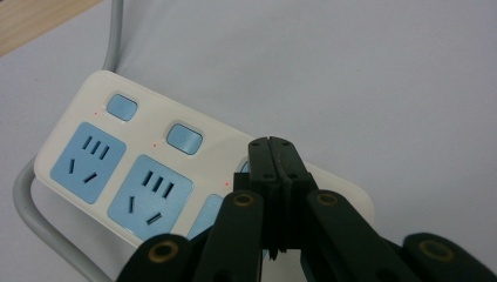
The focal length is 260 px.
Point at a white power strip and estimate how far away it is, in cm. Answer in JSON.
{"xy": [138, 158], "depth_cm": 12.6}
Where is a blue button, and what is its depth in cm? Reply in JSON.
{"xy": [121, 107], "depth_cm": 13.6}
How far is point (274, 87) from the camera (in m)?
0.157
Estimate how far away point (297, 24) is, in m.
0.166
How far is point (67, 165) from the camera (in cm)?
13.2
